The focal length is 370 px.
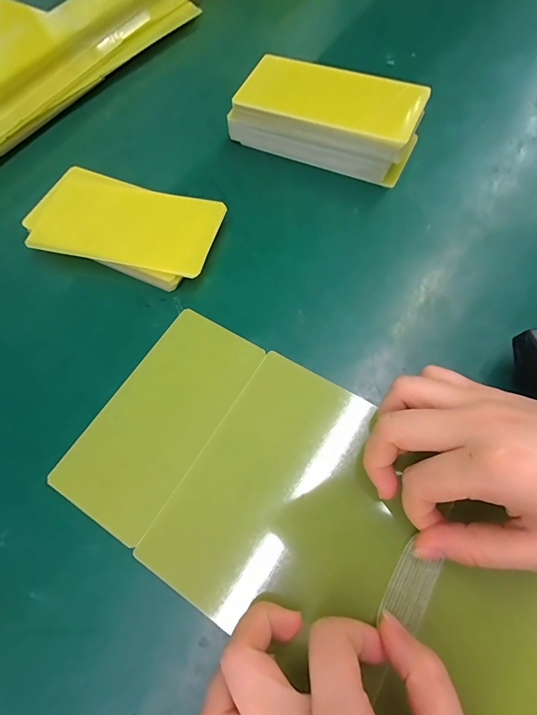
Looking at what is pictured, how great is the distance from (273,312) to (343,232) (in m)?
0.086

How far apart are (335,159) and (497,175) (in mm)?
128

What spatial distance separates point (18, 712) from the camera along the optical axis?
17.4 cm

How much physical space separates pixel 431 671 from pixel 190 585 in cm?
11.4

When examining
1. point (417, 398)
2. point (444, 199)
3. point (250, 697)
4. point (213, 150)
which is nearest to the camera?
point (250, 697)

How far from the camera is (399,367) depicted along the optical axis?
0.771ft

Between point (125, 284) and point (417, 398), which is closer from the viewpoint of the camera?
point (417, 398)

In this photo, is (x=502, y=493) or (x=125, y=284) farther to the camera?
(x=125, y=284)

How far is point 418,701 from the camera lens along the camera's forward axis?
14.3cm

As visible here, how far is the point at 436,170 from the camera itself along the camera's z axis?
29.9 centimetres

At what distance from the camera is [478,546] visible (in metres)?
0.166

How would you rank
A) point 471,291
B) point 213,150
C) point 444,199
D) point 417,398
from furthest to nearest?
point 213,150 > point 444,199 > point 471,291 > point 417,398

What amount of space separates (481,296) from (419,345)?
0.061 m

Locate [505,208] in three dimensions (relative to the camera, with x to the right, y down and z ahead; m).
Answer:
(0.179, -0.113, 0.278)

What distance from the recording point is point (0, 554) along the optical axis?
0.199 meters

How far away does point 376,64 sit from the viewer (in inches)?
14.66

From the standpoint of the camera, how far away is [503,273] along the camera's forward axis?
0.850 feet

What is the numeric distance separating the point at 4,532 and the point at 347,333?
9.21 inches

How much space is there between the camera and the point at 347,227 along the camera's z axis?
0.282 m

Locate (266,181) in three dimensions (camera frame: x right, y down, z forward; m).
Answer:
(-0.002, -0.148, 0.308)

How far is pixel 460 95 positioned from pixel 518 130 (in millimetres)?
67

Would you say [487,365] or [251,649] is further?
[487,365]

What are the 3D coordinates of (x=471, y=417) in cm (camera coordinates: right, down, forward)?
(9.2, 2.7, 16.7)
